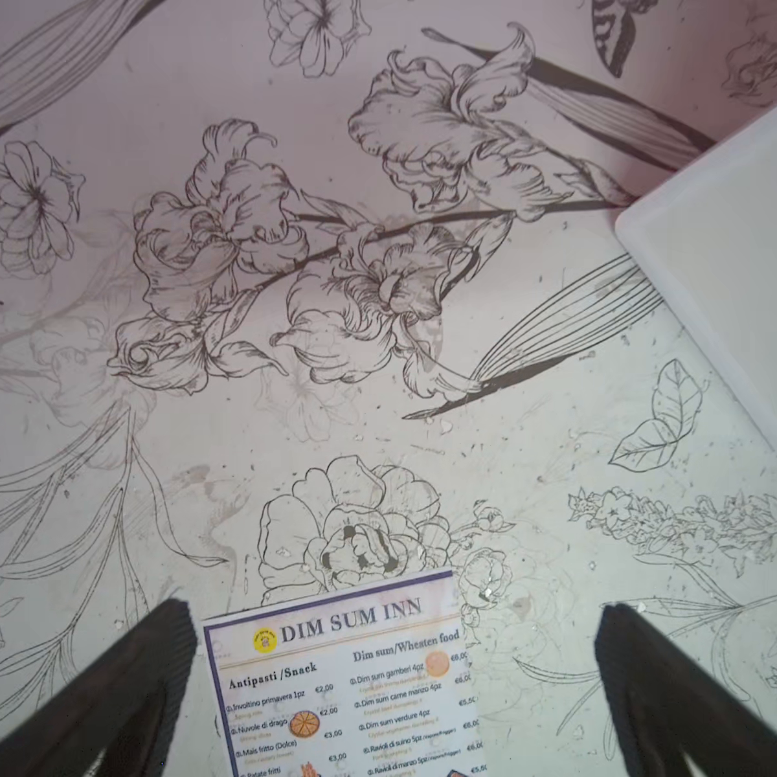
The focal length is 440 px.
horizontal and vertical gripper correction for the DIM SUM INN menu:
0.027 m left and 0.162 m down.
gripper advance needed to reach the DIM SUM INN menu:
0.081 m.
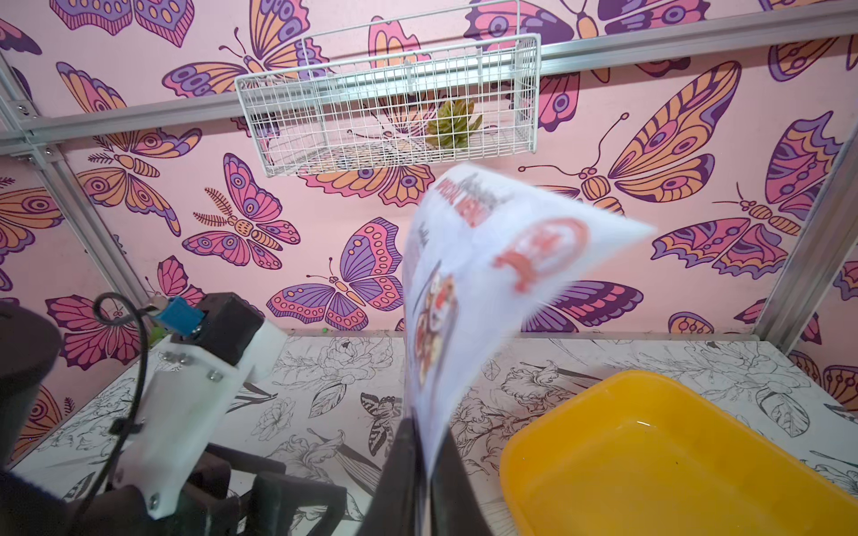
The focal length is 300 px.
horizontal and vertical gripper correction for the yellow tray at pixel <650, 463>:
0.258 m right and 0.255 m down.
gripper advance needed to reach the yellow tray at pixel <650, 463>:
0.151 m.
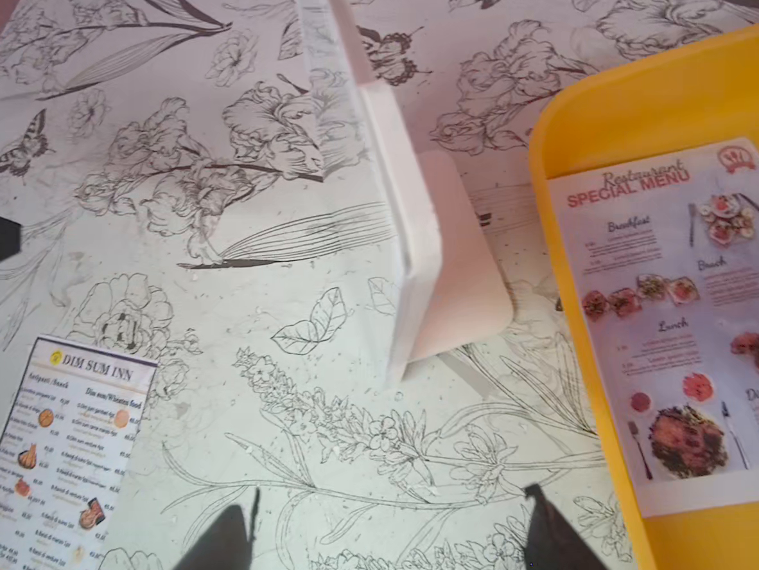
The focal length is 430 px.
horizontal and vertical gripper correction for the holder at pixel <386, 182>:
0.001 m left and 0.057 m up.
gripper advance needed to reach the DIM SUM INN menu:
0.188 m.
